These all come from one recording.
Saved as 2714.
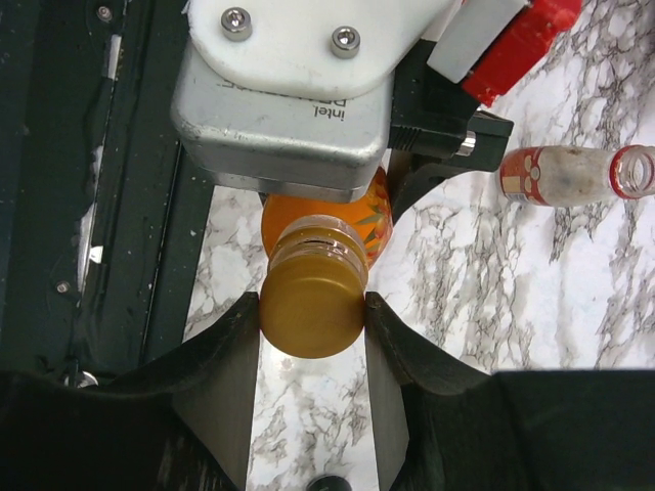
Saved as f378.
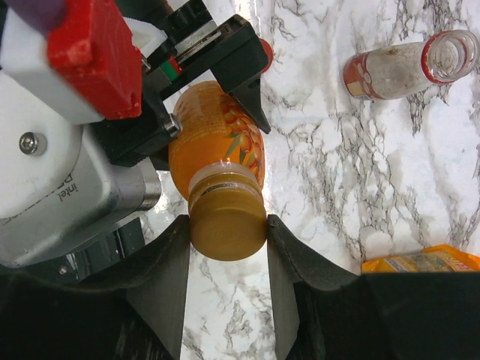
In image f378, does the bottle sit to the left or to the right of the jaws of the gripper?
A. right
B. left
A. right

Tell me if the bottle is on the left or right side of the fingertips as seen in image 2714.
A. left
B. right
B. right

